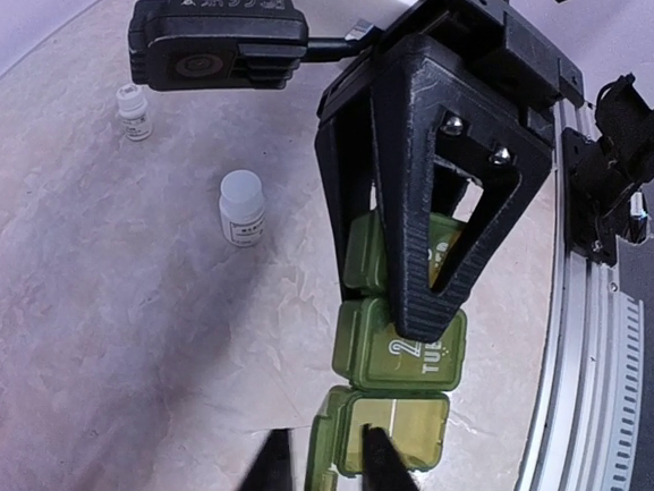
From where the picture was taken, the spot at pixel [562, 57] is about 107 millimetres away.
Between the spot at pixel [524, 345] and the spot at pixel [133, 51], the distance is 332 millimetres.
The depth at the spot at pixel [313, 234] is 327 millimetres.
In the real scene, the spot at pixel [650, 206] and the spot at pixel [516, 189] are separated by 479 millimetres, point to point.
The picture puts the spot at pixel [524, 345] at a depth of 302 millimetres.
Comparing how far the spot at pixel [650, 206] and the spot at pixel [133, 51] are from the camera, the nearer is the spot at pixel [133, 51].
